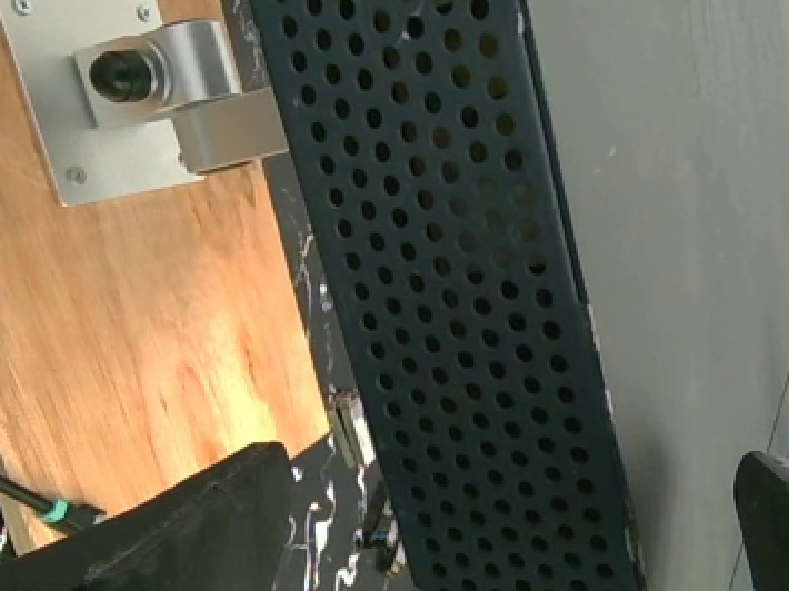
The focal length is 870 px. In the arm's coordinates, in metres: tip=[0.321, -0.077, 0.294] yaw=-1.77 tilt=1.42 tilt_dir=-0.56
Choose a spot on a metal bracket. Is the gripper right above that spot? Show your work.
Metal bracket: at (136, 103)
Spot straight below the gripper: (512, 469)
Error right in the picture ≈ 0.108 m (measured parallel to the ground, though from here the point appears left of the landing spot)
Error up in the picture ≈ 0.203 m
Picture right, in the arm's axes = (cos(yaw), sin(yaw)) = (cos(-1.77), sin(-1.77)) = (-0.198, -0.980)
Picture up, in the arm's axes = (-sin(yaw), cos(yaw)) = (0.980, -0.198)
Move = error right · picture right + error up · picture up = 0.108 · (-0.198, -0.980) + 0.203 · (0.980, -0.198) = (0.178, -0.146) m
New position = tip + move = (0.321, -0.077) + (0.178, -0.146) = (0.499, -0.223) m
Distance to move = √(0.178² + (-0.146)²) = 0.230 m
Lined up (within 0.02 m)? 0.230 ≥ 0.02, so no
